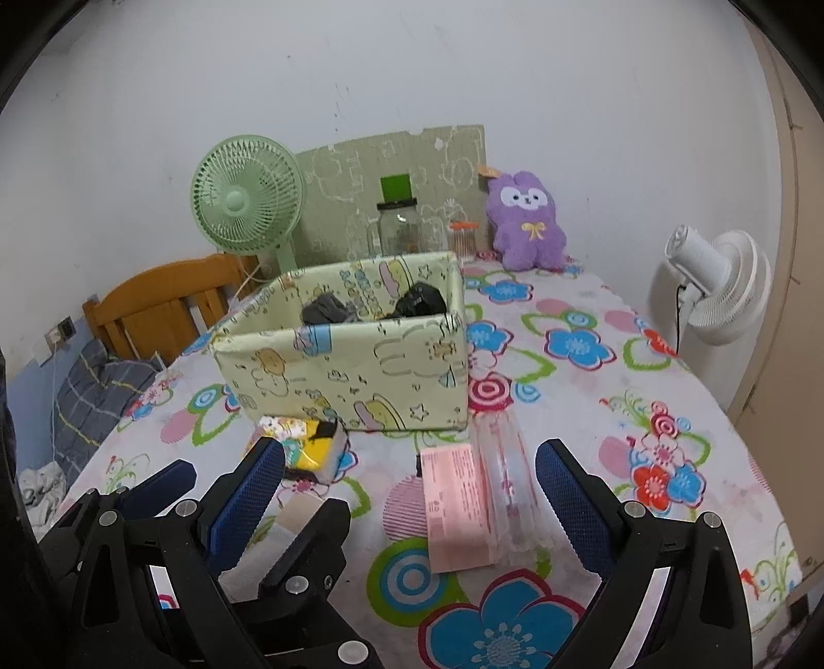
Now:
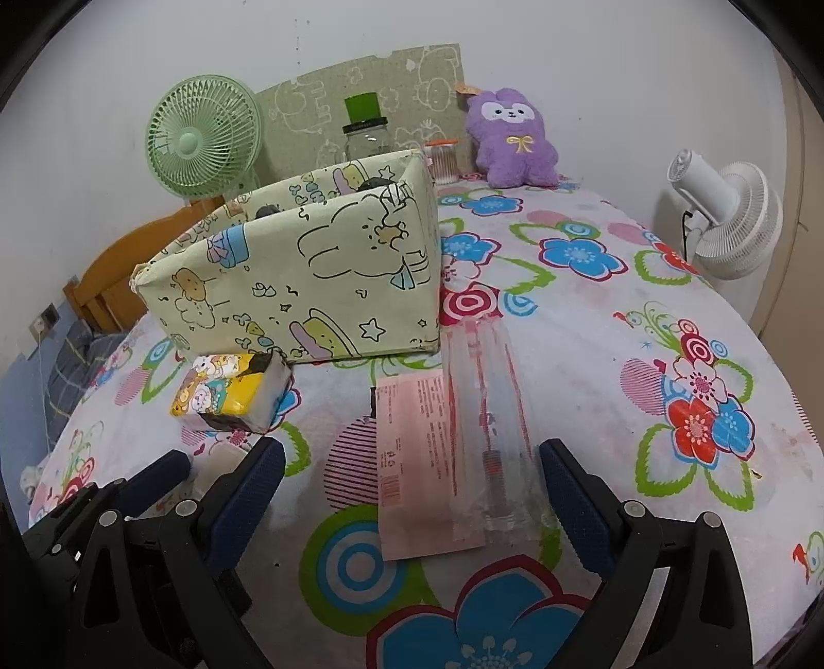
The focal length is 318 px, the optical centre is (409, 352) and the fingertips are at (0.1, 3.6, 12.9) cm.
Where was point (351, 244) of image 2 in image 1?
[414, 354]
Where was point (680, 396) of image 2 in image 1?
[643, 464]
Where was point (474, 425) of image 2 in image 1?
[499, 487]
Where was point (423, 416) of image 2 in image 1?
[457, 477]
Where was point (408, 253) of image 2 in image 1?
[454, 363]
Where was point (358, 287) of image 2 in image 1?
[414, 383]
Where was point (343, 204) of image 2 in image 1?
[412, 325]
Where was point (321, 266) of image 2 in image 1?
[389, 366]
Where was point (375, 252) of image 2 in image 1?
[431, 361]
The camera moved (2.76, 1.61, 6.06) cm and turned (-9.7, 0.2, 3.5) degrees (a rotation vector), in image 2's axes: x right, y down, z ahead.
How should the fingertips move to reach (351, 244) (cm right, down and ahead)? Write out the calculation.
In image 1: (414, 354)
Lens distortion: small
Corrected for the turn = (414, 354) rotated by (9.7, -0.2, -3.5) degrees = (411, 299)
Disparity in x = 411 - 351 = 60 px
Pixels from centre = 411 - 409 = 2 px
Depth = (focal length * move right - pixels from centre * move ahead) / disparity = (318 * 2.76 - 2 * 6.06) / 60 = (877.68 - 12.12) / 60 = 865.56 / 60 = 14.4 cm
Right of the camera: about -2.8 cm
Down from the camera: about -5.2 cm
From the fingertips = (right, down, depth) - fingertips = (-2.8, -5.2, 14.4) - (0.1, 3.6, 12.9) = (-2.9, -8.8, 1.5) cm
Would the fingertips close on that exact spot? no
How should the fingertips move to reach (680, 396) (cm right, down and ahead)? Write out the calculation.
In image 1: (643, 464)
Lens distortion: noticeable, but triangulation still works here
Corrected for the turn = (643, 464) rotated by (9.7, -0.2, -3.5) degrees = (637, 393)
Disparity in x = 637 - 680 = -43 px
Pixels from centre = 637 - 409 = 228 px
Depth = (focal length * move right - pixels from centre * move ahead) / disparity = (318 * 2.76 - 228 * 6.06) / (-43) = (877.68 - 1381.68) / (-43) = -504 / (-43) = 11.7 cm
Right of the camera: about 13.8 cm
Down from the camera: about 2.2 cm
From the fingertips = (right, down, depth) - fingertips = (13.8, 2.2, 11.7) - (0.1, 3.6, 12.9) = (13.7, -1.4, -1.2) cm
Would the fingertips close on that exact spot? no
